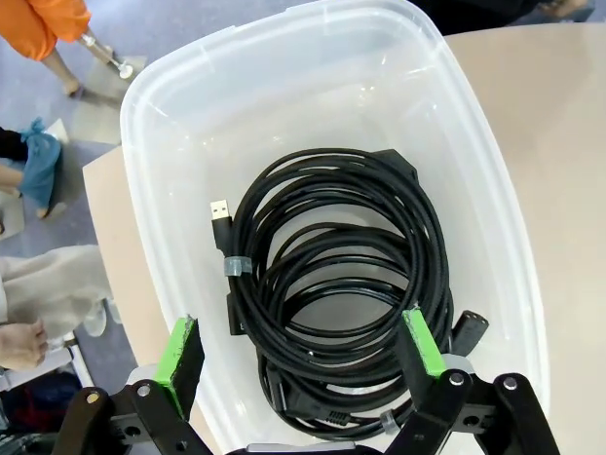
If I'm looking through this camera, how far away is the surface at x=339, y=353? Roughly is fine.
24 cm
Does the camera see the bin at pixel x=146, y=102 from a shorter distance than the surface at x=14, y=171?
Yep
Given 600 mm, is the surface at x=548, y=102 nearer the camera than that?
Yep
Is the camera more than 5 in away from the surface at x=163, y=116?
Yep
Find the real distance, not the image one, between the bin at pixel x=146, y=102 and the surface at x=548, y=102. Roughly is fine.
38 cm
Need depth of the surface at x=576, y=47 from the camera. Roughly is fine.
30 cm
